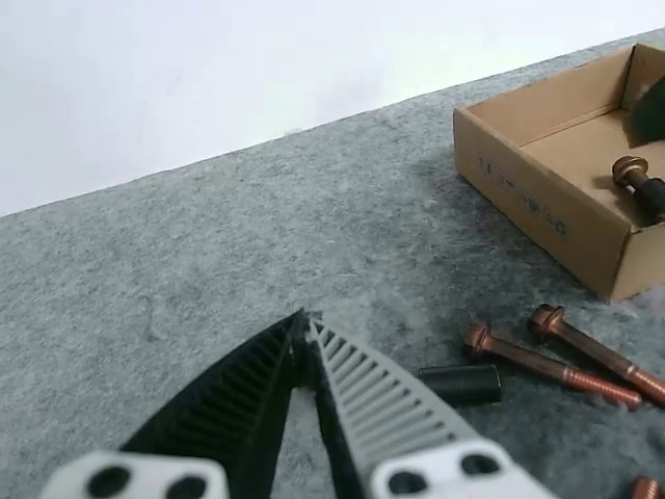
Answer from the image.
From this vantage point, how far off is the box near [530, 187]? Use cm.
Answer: 25.8 cm.
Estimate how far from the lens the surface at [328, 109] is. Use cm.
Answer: 44.8 cm.
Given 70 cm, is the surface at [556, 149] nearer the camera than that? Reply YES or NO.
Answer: YES.
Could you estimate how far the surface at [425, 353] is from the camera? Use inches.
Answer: 9.1 in.
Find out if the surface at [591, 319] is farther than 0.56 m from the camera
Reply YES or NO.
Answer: NO.
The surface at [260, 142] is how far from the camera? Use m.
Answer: 0.455 m.
